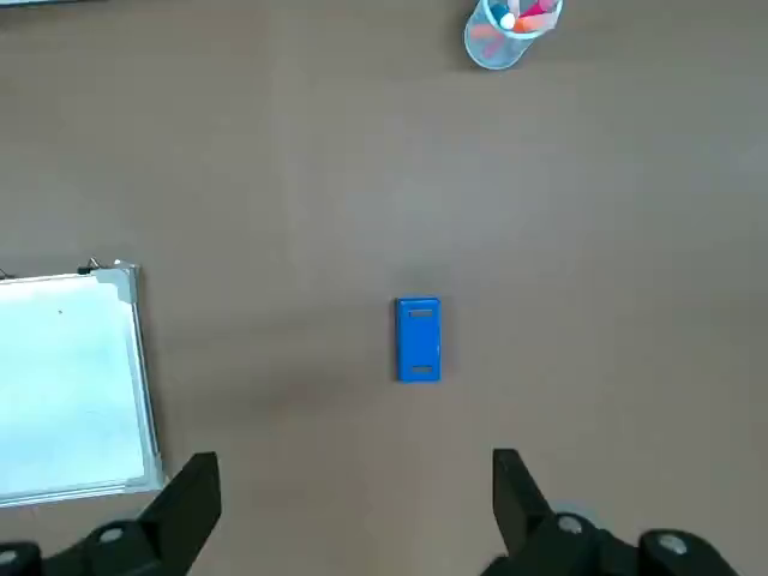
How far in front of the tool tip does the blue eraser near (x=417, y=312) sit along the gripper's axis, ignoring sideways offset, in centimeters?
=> about 43.5cm
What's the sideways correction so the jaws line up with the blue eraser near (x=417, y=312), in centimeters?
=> right by 4.7cm
